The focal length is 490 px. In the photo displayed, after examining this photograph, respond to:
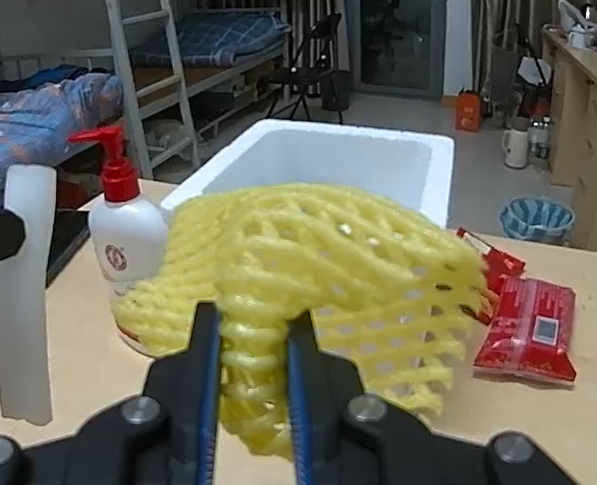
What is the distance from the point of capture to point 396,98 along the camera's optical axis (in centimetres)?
372.1

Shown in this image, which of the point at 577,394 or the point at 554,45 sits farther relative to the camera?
the point at 554,45

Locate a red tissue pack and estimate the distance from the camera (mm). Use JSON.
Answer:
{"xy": [526, 326], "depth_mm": 365}

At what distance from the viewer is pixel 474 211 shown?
83.71 inches

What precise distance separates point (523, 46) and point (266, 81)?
6.048 ft

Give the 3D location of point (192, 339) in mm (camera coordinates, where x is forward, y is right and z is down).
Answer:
(101, -22, 21)

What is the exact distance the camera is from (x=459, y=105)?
3.024m

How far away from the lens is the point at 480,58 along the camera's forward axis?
3.145m

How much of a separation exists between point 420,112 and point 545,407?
3.313 m

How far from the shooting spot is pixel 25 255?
169 mm

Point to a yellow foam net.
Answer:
(314,262)

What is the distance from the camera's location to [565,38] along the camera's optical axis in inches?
90.21

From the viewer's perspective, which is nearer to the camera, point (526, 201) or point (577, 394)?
point (577, 394)

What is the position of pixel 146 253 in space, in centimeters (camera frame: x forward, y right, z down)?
(33.5, -10.8, 0.9)

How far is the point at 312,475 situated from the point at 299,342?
0.037 m

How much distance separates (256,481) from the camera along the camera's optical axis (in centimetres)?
29.6

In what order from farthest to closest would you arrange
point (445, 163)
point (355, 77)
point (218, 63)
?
point (355, 77) > point (218, 63) > point (445, 163)

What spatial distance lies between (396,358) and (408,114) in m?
3.454

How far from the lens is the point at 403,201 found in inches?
15.81
